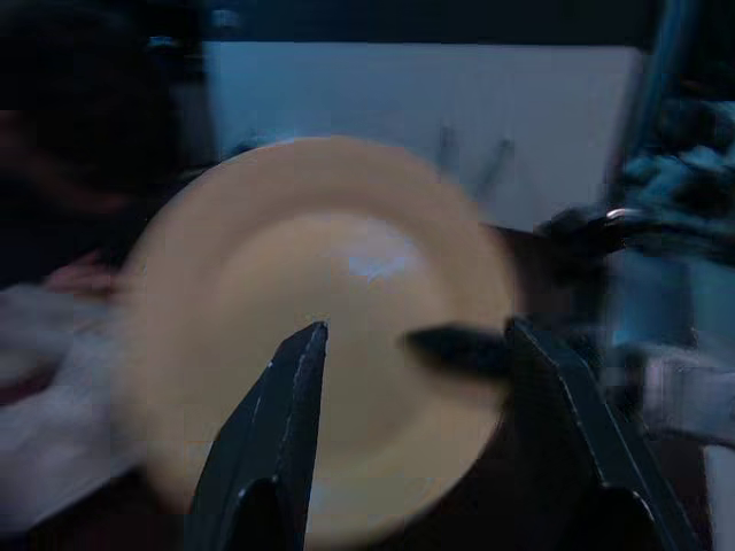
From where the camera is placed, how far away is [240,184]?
217 millimetres

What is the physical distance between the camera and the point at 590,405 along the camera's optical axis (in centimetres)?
7.6

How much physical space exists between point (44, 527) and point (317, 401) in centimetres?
34.7

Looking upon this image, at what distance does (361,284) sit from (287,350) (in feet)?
0.459

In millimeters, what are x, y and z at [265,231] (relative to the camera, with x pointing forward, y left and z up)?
(229, 50, 22)

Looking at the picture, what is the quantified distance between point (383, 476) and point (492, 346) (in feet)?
0.247

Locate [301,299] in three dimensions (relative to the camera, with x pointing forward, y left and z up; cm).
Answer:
(22.4, 3.2, -1.1)

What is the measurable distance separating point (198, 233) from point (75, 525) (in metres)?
0.274

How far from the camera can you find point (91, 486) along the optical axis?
1.103 feet

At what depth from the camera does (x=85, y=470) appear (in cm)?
33.4

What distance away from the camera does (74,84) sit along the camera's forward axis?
49.8 cm

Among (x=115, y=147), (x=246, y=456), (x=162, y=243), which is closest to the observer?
(x=246, y=456)

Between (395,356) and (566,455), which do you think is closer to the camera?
(566,455)

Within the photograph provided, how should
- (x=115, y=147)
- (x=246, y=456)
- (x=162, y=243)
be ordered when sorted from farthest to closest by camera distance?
(x=115, y=147)
(x=162, y=243)
(x=246, y=456)

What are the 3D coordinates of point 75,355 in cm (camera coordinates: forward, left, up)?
(34.0, 21.4, -5.8)

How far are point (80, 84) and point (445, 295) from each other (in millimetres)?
487

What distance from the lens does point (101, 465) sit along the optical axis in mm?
342

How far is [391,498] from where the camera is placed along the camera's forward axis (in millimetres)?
191

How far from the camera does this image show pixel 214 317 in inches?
8.37

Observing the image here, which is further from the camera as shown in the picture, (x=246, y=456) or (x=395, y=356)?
(x=395, y=356)

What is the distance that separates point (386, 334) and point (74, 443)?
0.251m

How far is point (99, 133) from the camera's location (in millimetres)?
528
